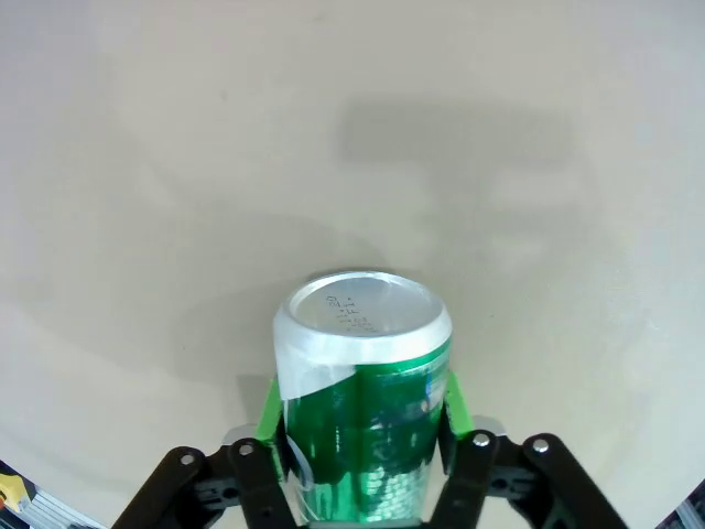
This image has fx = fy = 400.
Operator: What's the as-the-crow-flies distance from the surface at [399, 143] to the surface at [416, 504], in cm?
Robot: 11.4 cm or so.
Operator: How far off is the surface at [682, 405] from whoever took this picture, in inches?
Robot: 6.2 in.
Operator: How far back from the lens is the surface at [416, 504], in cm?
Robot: 11.4 cm from the camera.
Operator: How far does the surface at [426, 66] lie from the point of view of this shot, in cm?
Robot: Approximately 11.3 cm.
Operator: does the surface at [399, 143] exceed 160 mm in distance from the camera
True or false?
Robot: false
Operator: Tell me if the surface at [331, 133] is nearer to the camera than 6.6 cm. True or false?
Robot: false
